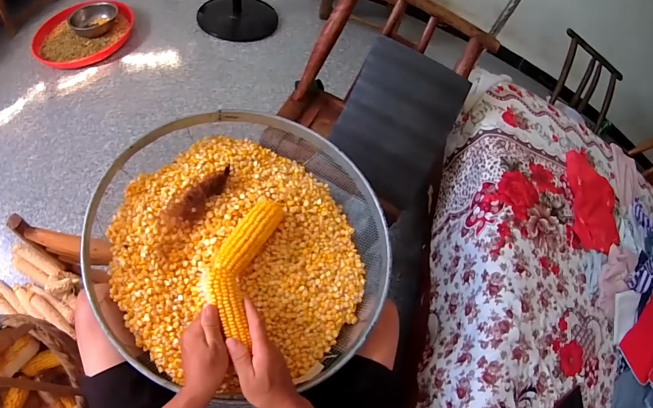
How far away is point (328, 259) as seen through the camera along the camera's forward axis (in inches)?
25.60

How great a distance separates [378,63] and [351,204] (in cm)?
36.6

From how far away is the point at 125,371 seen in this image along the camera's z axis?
0.440 metres

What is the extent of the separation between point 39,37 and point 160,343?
1569mm

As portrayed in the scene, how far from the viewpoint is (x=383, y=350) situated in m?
0.588

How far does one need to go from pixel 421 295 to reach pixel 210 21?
1.374 meters

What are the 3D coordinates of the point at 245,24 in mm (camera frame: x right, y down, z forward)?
(-311, -793, 1486)

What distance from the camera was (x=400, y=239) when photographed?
1.249 metres

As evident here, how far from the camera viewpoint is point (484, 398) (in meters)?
0.548

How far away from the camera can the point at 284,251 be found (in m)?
0.620

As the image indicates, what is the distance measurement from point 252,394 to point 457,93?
2.491ft

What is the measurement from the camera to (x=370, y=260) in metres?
0.683

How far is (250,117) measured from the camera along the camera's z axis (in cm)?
69.4

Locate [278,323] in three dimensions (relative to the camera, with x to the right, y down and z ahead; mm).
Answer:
(-71, 186, 563)

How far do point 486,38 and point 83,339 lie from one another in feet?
3.311

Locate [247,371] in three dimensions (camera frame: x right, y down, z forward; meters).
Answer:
(-0.092, 0.212, 0.435)

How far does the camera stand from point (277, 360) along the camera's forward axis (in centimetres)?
45.4
